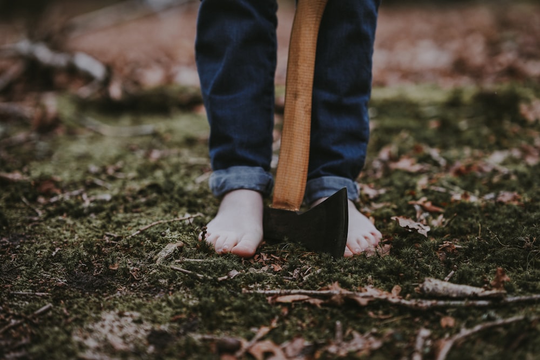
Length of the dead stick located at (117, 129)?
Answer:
20.2 centimeters.
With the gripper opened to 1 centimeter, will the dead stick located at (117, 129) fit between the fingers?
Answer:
no
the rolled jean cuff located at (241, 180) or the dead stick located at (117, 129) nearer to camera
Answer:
The rolled jean cuff.
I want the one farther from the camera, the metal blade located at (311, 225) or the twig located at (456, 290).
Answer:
The metal blade is further.
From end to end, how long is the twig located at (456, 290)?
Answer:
Somewhere around 11.2 centimeters.
